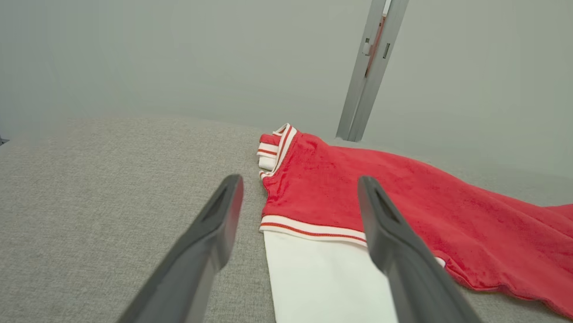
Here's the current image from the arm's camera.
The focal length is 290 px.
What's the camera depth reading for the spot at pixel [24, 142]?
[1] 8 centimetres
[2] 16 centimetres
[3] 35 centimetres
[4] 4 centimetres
3
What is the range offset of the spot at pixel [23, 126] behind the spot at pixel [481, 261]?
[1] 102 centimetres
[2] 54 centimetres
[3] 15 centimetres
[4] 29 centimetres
2
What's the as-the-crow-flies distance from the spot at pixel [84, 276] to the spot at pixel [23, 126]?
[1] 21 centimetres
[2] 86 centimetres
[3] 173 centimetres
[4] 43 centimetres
2
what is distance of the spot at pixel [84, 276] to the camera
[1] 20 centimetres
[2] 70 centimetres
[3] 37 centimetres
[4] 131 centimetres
1
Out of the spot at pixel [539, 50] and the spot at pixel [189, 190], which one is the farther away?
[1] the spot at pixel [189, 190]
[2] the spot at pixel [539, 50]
2
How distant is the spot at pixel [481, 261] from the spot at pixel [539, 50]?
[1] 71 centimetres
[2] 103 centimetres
1
